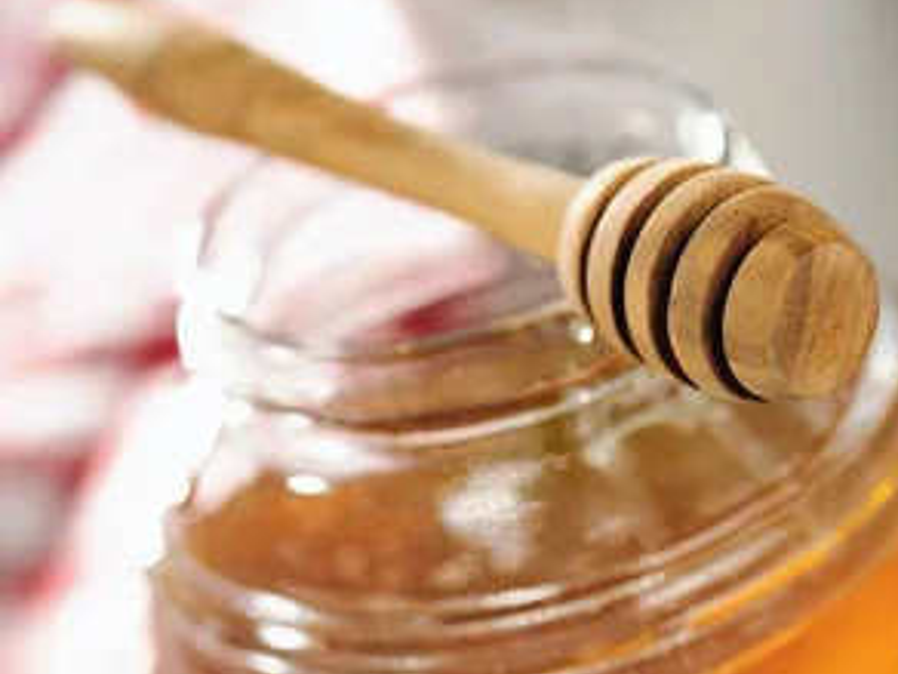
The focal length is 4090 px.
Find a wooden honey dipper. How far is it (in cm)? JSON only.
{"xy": [604, 232], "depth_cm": 54.8}
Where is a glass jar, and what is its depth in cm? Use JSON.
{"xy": [533, 570], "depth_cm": 59.7}
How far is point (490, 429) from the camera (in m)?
0.600
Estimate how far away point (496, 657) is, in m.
0.596
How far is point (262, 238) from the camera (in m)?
0.658
